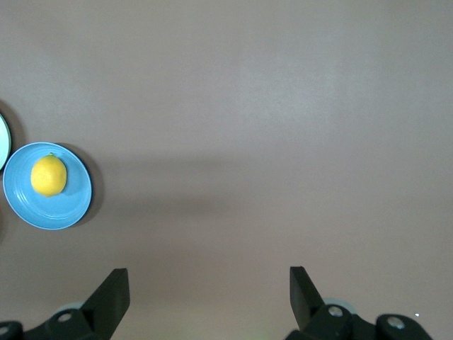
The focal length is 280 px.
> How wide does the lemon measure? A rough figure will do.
roughly 8 cm
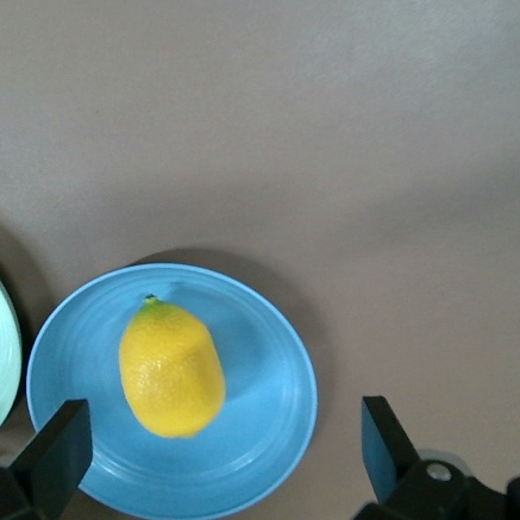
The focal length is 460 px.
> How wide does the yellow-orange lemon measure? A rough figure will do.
roughly 7 cm
